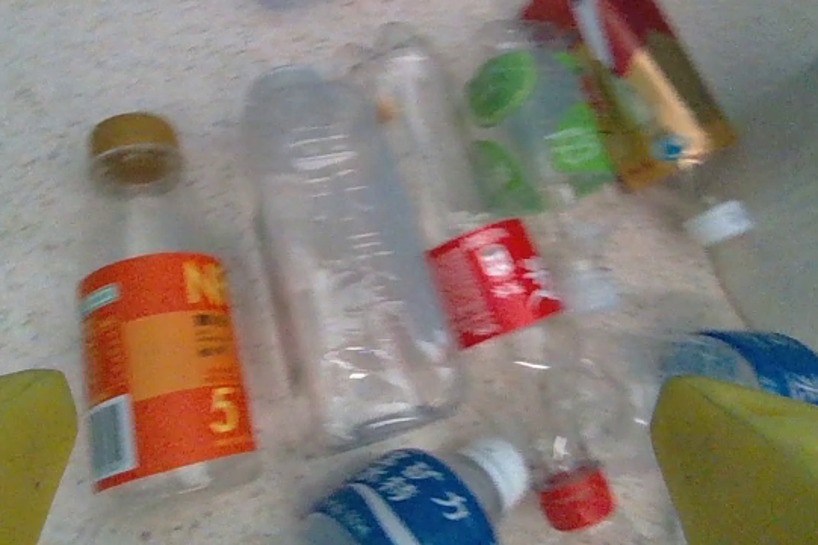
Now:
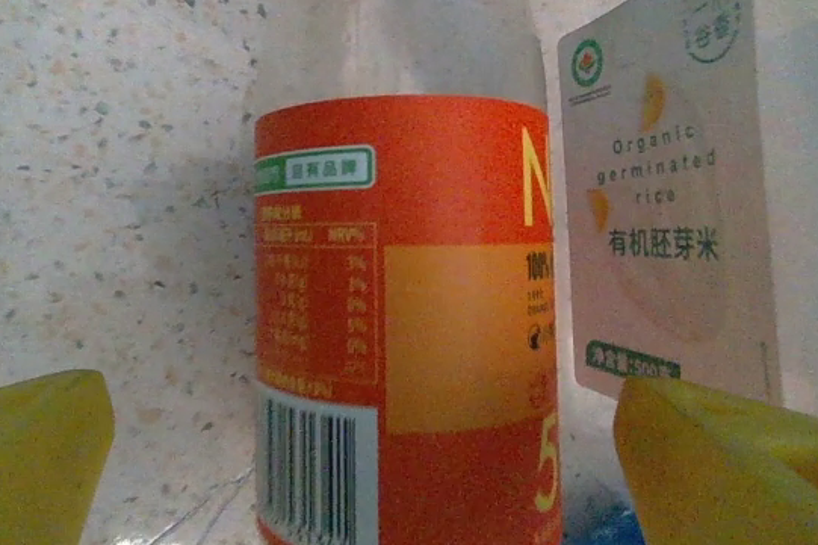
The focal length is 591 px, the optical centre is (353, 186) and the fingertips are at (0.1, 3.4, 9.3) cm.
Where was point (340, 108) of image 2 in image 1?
[104, 270]
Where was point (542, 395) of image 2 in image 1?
[212, 378]
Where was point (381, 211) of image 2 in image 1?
[122, 308]
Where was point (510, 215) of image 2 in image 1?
[181, 299]
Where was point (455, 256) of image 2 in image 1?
[155, 320]
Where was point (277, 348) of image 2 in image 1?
[91, 388]
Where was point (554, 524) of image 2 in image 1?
[232, 440]
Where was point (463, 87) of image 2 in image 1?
[160, 250]
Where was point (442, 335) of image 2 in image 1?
[152, 355]
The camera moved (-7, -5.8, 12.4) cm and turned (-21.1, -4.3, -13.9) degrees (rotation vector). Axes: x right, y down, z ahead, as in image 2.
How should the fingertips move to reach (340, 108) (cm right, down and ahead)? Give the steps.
Same point in image 1: (104, 270)
Lens distortion: small
Without the rotation = (104, 270) rotated by (21.1, 4.3, 13.9) degrees = (161, -6)
Shift in x = 161 - 340 = -179 px
Pixels from centre = 161 - 353 = -192 px
Depth = (focal length × move right - pixels from centre × move ahead) / shift = (591 × (-7) - (-192) × 12.4) / (-179) = (-4137 - (-2380.8)) / (-179) = -1756.2 / (-179) = 9.8 cm
Right of the camera = (x - centre x) × depth / focal length = (340 - 353) × 9.8 / 591 = -0.2 cm
Down from the camera = (y - centre y) × depth / focal length = (108 - 186) × 9.8 / 591 = -1.3 cm
From the fingertips = (right, down, depth) - fingertips = (-0.2, -1.3, 9.8) - (0.1, 3.4, 9.3) = (-0.3, -4.7, 0.5) cm
Is that point where the fingertips would close? no
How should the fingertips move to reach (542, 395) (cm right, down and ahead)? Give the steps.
Same point in image 1: (212, 378)
Lens distortion: small
Without the rotation = (212, 378) rotated by (21.1, 4.3, 13.9) degrees = (249, 123)
Shift in x = 249 - 542 = -293 px
Pixels from centre = 249 - 353 = -104 px
Depth = (focal length × move right - pixels from centre × move ahead) / shift = (591 × (-7) - (-104) × 12.4) / (-293) = (-4137 - (-1289.6)) / (-293) = -2847.4 / (-293) = 9.7 cm
Right of the camera = (x - centre x) × depth / focal length = (542 - 353) × 9.7 / 591 = 3.1 cm
Down from the camera = (y - centre y) × depth / focal length = (395 - 186) × 9.7 / 591 = 3.4 cm
From the fingertips = (right, down, depth) - fingertips = (3.1, 3.4, 9.7) - (0.1, 3.4, 9.3) = (3.0, 0.0, 0.4) cm
Is that point where the fingertips would close? maybe
